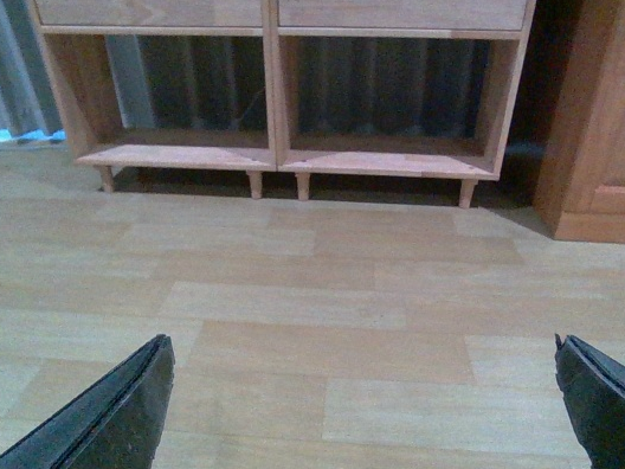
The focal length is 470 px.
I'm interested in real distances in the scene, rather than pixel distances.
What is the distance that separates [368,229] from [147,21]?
29.09 inches

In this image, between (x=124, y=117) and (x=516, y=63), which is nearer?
(x=516, y=63)

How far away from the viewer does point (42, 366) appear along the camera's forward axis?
31.24 inches

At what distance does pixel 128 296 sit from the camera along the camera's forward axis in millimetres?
956

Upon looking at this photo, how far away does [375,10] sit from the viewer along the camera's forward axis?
1.094 m

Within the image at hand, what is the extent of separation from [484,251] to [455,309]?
9.42 inches

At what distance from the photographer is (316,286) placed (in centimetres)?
98.5

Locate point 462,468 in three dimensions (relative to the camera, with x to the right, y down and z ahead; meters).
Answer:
(0.206, 0.322, 0.631)

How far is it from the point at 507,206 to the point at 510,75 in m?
0.349

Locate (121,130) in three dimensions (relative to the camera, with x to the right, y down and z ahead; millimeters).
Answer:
(-622, -337, 1553)

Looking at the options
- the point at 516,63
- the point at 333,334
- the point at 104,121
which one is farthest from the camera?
the point at 104,121

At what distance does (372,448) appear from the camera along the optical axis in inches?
25.98

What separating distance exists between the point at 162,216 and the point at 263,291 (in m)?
0.431

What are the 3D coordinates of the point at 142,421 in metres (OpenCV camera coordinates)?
(-0.031, 0.034, 0.086)

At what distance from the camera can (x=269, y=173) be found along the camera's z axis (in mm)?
1480

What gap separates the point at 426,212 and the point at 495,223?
0.178m

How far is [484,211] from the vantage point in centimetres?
127.1

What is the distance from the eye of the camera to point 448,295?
95.7 centimetres

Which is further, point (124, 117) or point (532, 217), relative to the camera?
point (124, 117)

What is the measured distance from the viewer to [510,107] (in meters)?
1.169

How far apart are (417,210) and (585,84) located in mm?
484

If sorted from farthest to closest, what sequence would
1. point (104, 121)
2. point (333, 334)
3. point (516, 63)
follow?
point (104, 121) > point (516, 63) > point (333, 334)

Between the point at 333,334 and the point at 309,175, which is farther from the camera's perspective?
the point at 309,175
